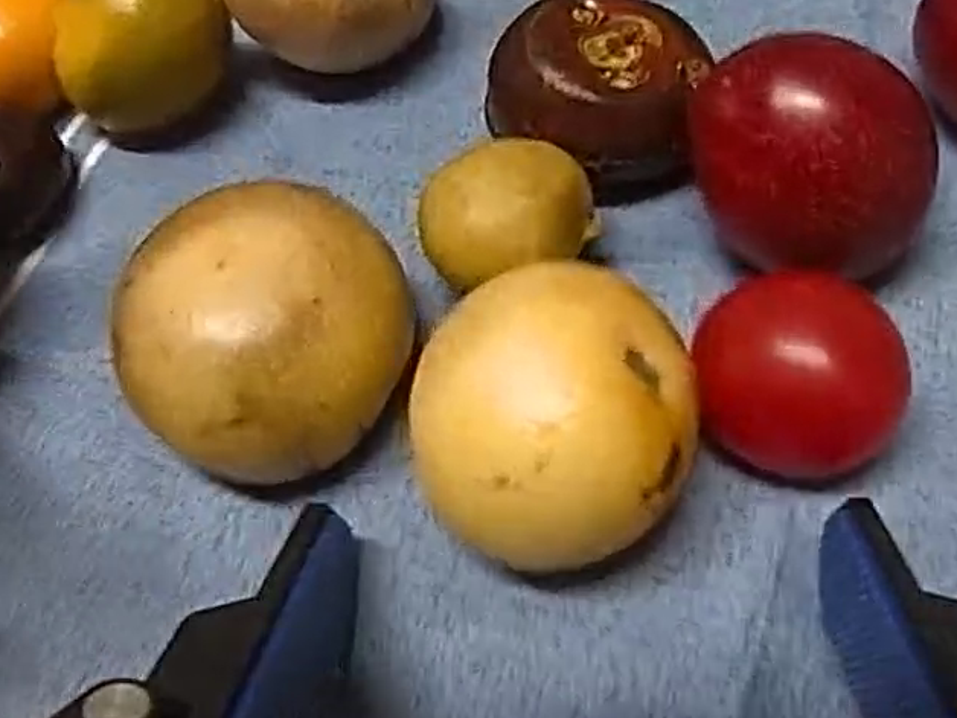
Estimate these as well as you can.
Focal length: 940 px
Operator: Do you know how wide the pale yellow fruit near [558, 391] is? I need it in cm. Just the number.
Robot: 3
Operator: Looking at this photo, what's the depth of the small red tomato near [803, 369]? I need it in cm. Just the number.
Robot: 12
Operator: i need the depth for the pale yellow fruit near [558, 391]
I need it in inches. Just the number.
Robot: 4
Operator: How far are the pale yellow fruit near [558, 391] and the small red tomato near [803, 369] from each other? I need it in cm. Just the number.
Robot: 3
